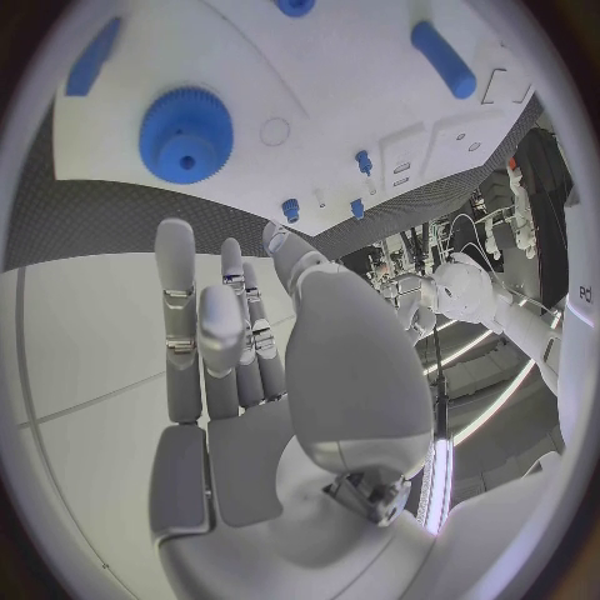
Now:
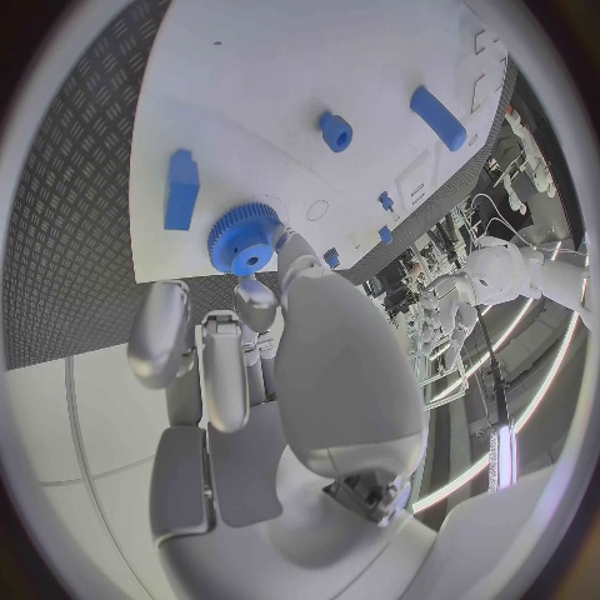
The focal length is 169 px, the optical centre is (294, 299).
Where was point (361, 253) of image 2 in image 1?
[328, 221]
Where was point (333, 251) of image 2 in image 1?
[293, 203]
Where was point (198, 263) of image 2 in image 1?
[129, 160]
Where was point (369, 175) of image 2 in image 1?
[347, 114]
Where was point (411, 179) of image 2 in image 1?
[397, 149]
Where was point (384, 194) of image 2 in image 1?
[363, 153]
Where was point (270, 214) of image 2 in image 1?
[210, 109]
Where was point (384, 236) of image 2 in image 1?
[356, 210]
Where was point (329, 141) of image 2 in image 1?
[282, 5]
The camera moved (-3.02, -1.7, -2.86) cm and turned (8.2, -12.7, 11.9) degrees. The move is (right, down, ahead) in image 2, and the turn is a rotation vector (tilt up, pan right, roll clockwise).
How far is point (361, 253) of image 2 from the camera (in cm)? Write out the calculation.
Match in image 1: (328, 221)
Lens distortion: too large to triangulate
Estimated depth ~ 33.8 cm
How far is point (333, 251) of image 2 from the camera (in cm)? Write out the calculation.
Match in image 1: (293, 203)
Lens distortion: too large to triangulate
Estimated depth ~ 23.9 cm
